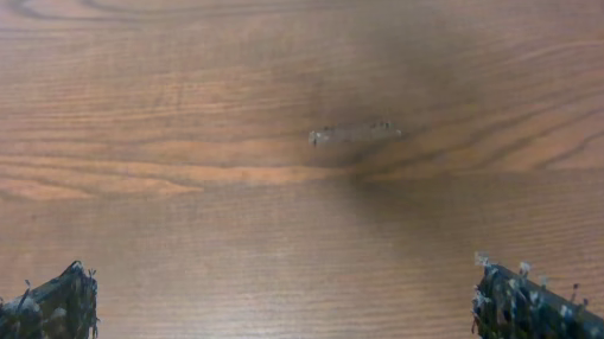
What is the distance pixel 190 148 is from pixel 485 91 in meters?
0.277

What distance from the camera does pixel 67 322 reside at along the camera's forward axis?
0.082 metres

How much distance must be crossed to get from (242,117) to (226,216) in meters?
0.096

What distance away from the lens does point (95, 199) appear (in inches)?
13.51

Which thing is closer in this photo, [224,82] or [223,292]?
[223,292]

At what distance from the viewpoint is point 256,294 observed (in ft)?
1.013

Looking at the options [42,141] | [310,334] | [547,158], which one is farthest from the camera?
[42,141]

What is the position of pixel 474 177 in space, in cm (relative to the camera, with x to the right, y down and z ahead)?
(14.4, 0.6, 33.3)

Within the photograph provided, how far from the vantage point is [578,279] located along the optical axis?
0.302 meters

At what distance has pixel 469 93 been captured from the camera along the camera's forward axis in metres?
0.360

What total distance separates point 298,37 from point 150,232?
0.784 ft

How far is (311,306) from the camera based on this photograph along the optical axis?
11.97 inches

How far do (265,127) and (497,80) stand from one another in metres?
0.218

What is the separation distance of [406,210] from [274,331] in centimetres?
14.4

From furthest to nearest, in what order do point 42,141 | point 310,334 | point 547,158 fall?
point 42,141 > point 547,158 > point 310,334

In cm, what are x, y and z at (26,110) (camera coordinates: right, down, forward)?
(-28.8, -6.1, 38.0)

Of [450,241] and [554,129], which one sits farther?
[554,129]

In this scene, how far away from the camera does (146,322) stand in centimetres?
30.4

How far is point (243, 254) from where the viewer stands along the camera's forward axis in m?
0.320

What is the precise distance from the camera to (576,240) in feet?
1.024

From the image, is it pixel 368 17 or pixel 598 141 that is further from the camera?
pixel 368 17

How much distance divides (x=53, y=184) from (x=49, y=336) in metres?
0.330

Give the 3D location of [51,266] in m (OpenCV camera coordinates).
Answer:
(-0.220, 0.085, 0.324)
